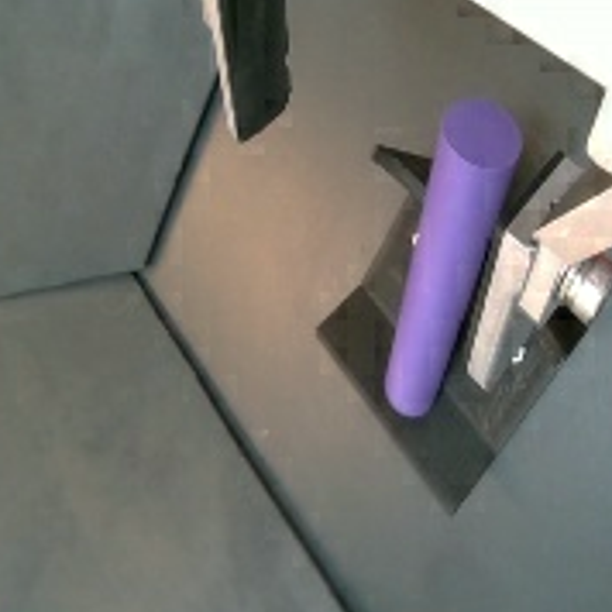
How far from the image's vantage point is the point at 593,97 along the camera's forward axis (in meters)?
0.279

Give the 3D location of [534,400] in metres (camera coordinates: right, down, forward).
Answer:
(0.132, 0.041, 0.302)

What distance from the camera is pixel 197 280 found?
456mm

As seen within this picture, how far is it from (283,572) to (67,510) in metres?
0.173

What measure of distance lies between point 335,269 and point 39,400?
0.265m

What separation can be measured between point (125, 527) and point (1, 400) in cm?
13.9

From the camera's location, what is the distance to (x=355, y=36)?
0.356 meters

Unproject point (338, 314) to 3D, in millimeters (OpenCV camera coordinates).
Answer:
(22, 4, 351)

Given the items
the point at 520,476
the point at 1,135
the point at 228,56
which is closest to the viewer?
the point at 228,56

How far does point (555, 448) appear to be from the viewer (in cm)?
30.3

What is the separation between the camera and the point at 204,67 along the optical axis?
413 mm

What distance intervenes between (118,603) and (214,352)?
158mm

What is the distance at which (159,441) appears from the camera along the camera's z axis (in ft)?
1.441

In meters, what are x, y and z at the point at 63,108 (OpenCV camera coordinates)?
(-0.186, -0.114, 0.424)

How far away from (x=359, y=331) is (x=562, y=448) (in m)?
0.132

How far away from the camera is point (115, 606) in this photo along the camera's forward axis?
0.396m

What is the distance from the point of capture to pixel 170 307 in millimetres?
478

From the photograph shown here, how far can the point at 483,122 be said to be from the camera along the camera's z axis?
0.699 feet

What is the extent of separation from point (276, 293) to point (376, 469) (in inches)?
4.83

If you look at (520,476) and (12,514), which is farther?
(12,514)

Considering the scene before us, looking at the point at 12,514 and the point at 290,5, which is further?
the point at 12,514

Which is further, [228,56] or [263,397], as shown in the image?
[263,397]

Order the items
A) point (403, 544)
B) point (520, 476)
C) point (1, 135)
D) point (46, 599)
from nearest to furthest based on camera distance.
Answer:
point (520, 476) < point (403, 544) < point (46, 599) < point (1, 135)
